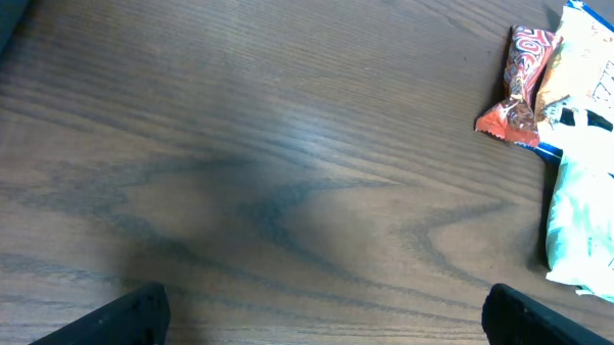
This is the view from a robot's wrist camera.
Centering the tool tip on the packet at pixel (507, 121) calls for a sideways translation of 6.2 in to the right.
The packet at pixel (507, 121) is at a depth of 11.2 in.
